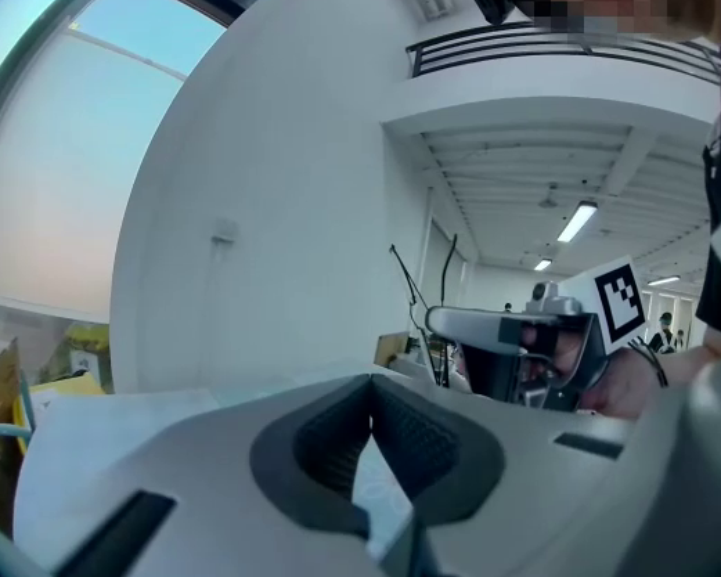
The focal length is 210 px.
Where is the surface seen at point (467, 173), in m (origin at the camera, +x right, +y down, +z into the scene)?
(1.296, -1.396, 2.149)

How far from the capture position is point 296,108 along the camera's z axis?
0.822 meters

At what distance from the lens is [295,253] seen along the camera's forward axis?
1021 mm

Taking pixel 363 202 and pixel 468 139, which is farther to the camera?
pixel 468 139

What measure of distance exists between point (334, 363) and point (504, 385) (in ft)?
2.949

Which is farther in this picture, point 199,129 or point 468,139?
point 468,139

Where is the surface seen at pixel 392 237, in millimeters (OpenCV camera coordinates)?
(272, -440, 1739)

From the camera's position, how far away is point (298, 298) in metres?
1.079

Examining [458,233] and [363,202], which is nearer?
[363,202]

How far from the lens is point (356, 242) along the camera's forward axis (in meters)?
1.375

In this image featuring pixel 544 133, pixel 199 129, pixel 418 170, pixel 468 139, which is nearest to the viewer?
pixel 199 129

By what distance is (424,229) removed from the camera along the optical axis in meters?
2.271

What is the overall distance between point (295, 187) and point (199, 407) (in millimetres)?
956

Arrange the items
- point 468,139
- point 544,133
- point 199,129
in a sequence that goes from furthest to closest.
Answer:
1. point 468,139
2. point 544,133
3. point 199,129

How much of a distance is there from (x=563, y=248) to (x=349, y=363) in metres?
4.446

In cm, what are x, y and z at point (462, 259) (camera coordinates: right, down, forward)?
(223.3, -61.9, 422.5)

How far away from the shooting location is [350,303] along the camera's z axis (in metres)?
1.436

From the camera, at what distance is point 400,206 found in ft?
5.824

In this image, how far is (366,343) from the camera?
167.0 centimetres

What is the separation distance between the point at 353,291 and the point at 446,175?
6.727 feet

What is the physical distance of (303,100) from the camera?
83.2cm

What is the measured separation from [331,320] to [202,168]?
1.034 meters

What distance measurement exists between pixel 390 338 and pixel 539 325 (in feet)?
6.311
